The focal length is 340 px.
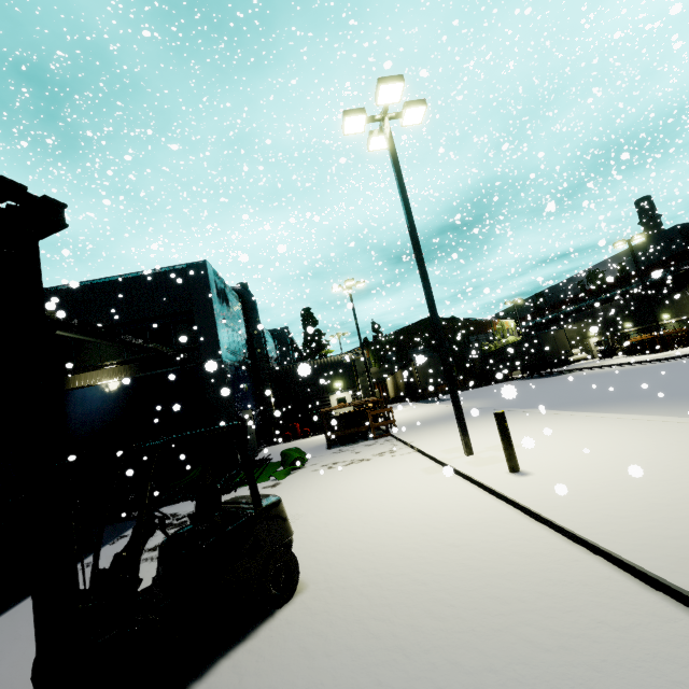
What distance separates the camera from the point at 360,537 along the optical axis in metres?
5.55

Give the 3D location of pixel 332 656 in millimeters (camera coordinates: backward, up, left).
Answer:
(-3152, -2852, 113)

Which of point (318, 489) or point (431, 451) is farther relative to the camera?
point (431, 451)

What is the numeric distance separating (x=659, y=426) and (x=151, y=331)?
62.1 ft

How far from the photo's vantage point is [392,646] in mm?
3094

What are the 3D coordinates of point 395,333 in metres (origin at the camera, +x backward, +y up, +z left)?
(-46.72, 1.53, -6.93)

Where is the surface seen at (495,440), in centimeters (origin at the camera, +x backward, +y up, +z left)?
(-967, -271, -425)

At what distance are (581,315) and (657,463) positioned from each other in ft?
156

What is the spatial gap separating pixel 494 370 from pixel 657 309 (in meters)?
16.6

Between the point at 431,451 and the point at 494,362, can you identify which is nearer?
the point at 431,451

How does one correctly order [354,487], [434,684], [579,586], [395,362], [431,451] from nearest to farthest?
[434,684] < [579,586] < [354,487] < [431,451] < [395,362]

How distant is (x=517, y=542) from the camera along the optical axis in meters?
4.42

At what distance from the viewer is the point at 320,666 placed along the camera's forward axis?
120 inches

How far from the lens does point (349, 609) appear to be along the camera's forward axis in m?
3.75

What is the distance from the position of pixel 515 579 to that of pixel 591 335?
50.3 meters

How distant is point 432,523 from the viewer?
18.1ft

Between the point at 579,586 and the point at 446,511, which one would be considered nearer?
the point at 579,586

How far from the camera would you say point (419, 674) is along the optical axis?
9.01ft

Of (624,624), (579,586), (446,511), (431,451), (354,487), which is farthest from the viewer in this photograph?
(431,451)

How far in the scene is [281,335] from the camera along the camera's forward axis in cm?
6094

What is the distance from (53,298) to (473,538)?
9217mm

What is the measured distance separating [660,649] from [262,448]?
20.8 m

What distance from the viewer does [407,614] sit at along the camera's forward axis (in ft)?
11.4
